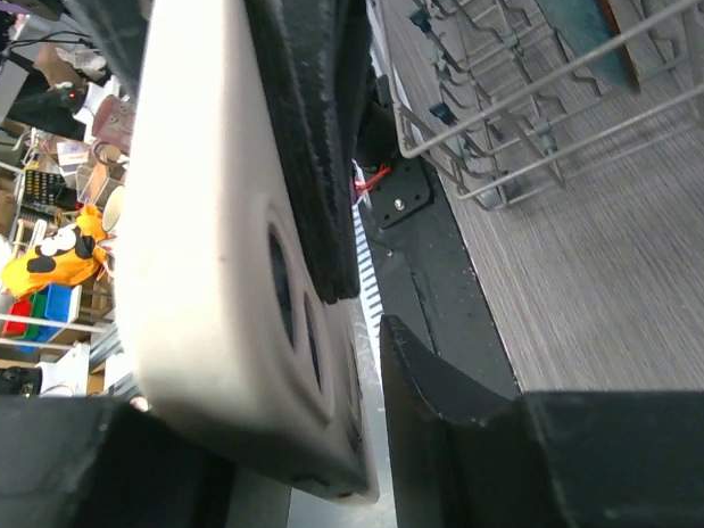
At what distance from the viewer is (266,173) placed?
0.209 feet

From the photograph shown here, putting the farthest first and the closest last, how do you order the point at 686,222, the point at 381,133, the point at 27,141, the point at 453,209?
the point at 27,141 → the point at 381,133 → the point at 453,209 → the point at 686,222

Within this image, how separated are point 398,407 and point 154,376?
5.0 centimetres

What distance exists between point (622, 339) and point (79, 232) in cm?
276.7

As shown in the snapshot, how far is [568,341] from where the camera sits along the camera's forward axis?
13.23 inches

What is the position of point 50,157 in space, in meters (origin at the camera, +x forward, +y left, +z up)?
(2.843, 1.948, 0.687)

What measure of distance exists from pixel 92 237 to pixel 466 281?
2.56 m

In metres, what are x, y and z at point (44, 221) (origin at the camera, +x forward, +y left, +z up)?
(2.687, 1.878, 0.261)

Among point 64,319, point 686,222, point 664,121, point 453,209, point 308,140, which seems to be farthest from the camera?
point 64,319

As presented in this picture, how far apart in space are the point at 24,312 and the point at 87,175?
2.818 ft

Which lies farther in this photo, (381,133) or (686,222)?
(381,133)

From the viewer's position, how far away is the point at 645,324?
30.7 cm

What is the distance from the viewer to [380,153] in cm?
48.0

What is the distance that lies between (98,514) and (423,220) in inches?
17.22

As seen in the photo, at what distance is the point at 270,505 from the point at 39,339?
304.3cm

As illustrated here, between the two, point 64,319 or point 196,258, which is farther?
point 64,319

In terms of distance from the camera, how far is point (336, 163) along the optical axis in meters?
0.08

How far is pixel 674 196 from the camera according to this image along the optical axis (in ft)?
1.04

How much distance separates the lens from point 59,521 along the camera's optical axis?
0.092ft

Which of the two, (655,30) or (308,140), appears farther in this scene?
(655,30)

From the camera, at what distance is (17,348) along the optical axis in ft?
8.11

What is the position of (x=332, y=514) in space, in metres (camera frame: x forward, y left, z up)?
(0.428, 0.019, -0.244)

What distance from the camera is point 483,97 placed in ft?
1.41
